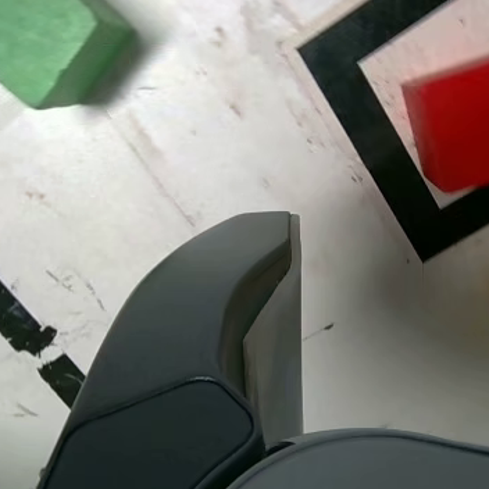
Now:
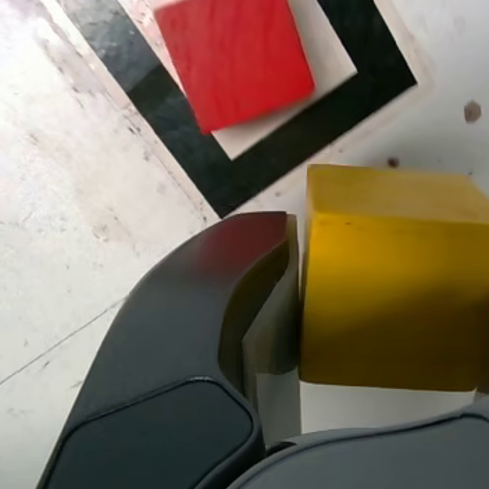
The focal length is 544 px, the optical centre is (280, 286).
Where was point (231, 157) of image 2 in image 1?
[440, 207]
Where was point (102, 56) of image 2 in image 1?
[338, 114]
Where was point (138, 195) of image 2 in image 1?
[350, 236]
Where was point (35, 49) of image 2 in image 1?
[280, 106]
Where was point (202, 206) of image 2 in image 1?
[406, 249]
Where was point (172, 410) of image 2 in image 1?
on the gripper
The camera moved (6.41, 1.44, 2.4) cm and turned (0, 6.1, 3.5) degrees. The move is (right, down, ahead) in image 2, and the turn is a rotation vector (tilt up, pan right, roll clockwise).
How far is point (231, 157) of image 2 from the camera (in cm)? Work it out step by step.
In image 1: (440, 207)
Lens distortion: small
With the camera's turn undone = (440, 207) rotated by (0, -6.1, -3.5) degrees = (374, 201)
Parallax in x = 374 − 231 = 143 px
Pixels from centre = 374 − 280 = 94 px
Depth = (focal length × move right − pixels from centre × move ahead) / parallax = (544 × 6.41 − 94 × 2.4) / 143 = (3487.04 − 225.6) / 143 = 3261.44 / 143 = 22.8 cm
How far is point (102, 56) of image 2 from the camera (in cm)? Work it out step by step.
In image 1: (338, 114)
Lens distortion: small
With the camera's turn undone = (338, 114) rotated by (0, -6.1, -3.5) degrees = (269, 113)
Parallax in x = 269 − 102 = 167 px
Pixels from centre = 269 − 280 = -11 px
Depth = (focal length × move right − pixels from centre × move ahead) / parallax = (544 × 6.41 − (-11) × 2.4) / 167 = (3487.04 − (-26.4)) / 167 = 3513.44 / 167 = 21.0 cm
